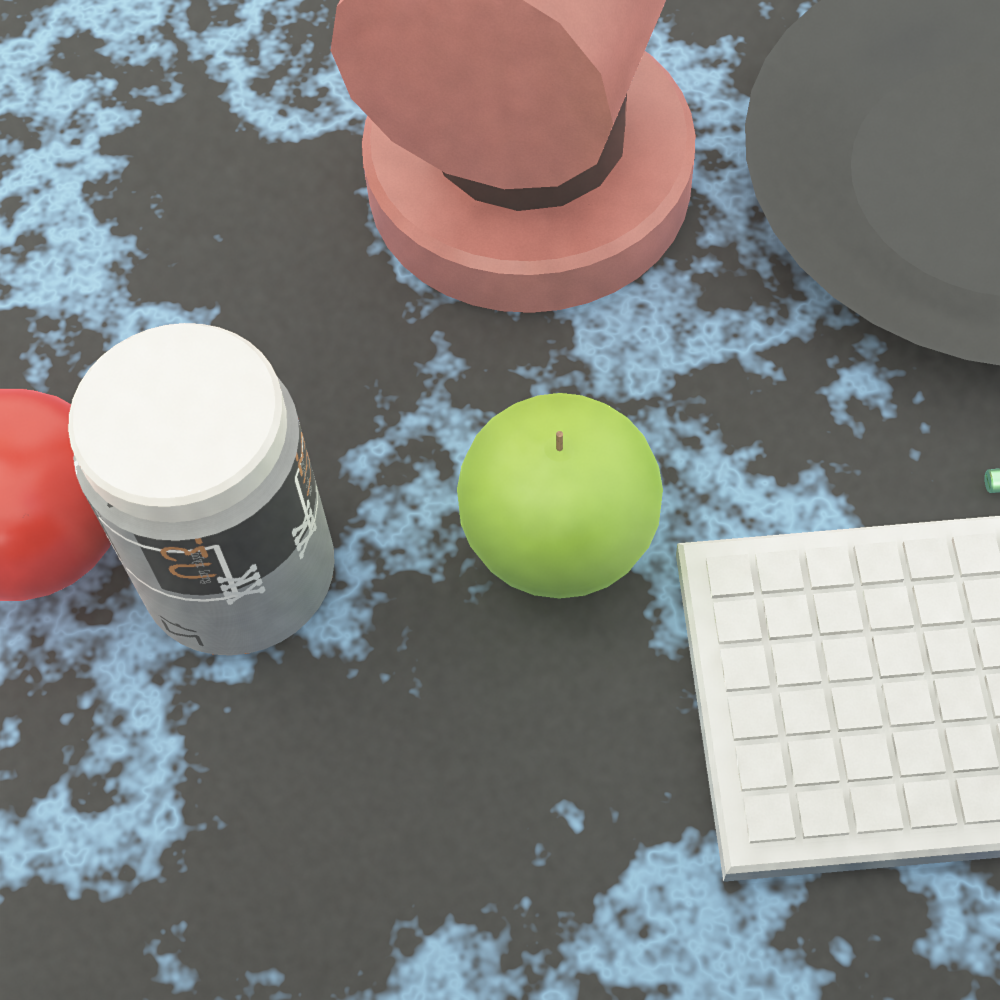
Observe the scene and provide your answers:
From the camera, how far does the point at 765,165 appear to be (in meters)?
0.70

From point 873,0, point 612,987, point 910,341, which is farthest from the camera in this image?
point 873,0

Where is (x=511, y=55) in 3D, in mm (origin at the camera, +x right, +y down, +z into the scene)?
(4, -157, 571)

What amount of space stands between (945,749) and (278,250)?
0.35 m

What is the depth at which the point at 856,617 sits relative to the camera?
60.6cm

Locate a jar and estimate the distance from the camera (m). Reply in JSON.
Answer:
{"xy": [203, 486], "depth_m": 0.519}

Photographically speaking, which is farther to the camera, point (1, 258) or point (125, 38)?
point (125, 38)

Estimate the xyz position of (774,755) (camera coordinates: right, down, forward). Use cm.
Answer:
(9.9, 9.2, 58.2)

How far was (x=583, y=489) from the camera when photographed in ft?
1.89

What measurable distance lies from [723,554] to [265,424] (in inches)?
7.61

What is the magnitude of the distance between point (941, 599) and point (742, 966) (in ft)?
0.51

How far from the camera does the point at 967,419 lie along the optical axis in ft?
2.18

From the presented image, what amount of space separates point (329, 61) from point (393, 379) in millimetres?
182

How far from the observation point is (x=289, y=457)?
545 millimetres

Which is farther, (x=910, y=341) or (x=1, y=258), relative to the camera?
(x=1, y=258)

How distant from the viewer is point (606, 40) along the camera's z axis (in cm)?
56.6

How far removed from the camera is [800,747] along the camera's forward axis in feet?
1.91

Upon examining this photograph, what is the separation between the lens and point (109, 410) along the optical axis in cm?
53.4
